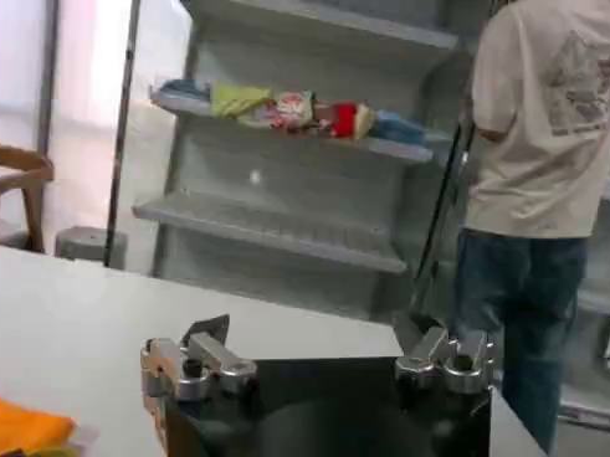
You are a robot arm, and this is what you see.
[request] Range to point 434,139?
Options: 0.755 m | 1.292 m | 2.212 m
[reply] 1.292 m
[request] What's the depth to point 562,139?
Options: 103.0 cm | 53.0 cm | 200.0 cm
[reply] 103.0 cm
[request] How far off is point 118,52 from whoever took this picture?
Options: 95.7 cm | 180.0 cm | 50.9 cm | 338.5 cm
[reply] 180.0 cm
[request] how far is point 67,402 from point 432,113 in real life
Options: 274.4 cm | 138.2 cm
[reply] 138.2 cm
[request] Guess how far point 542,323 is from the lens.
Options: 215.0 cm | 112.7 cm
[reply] 112.7 cm
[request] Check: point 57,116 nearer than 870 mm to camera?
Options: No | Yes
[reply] No
